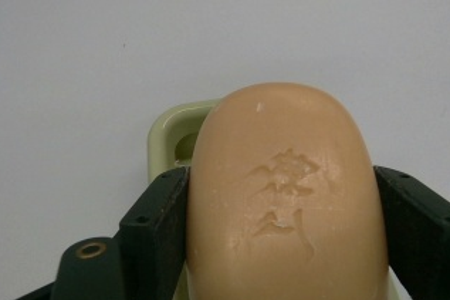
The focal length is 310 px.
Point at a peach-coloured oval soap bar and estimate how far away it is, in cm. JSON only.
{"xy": [287, 242], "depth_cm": 7.2}
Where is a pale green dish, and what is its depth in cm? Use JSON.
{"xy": [176, 127], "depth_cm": 14.6}
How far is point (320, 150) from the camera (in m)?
0.082
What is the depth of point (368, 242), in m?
0.076
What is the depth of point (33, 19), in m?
0.225
